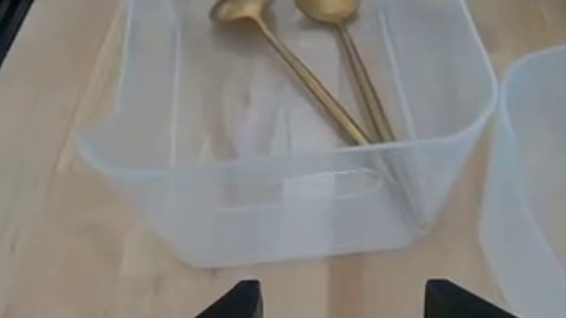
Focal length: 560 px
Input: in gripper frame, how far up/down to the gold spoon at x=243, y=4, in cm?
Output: You'd move 5 cm up.
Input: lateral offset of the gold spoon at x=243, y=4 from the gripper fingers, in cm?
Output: Approximately 4 cm left.
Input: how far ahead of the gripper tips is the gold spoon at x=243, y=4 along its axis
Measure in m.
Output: Around 0.24 m forward.
